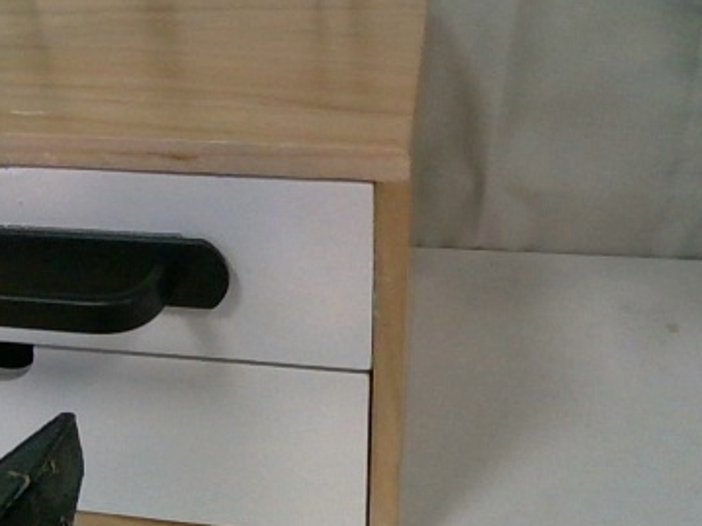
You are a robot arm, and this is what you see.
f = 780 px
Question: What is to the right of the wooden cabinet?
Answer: A plain white surface with a greyish, fabric-like backdrop behind it.

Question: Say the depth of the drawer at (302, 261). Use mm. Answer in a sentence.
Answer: The camera sees the drawer at (302, 261) at a depth of 277 millimetres.

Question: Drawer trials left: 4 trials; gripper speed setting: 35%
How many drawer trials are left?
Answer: 4 trials

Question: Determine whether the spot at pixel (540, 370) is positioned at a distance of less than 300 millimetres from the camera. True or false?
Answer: false

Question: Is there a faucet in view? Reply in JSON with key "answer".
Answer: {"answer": "no"}

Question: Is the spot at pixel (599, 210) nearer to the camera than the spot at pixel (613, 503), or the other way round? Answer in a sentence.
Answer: Of the spot at pixel (599, 210) and the spot at pixel (613, 503), the one nearer the lens is the spot at pixel (613, 503).

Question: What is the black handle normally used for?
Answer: Pulling a drawer open

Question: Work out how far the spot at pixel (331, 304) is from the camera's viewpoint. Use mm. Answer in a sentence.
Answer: The spot at pixel (331, 304) appears at a camera distance of 285 millimetres.

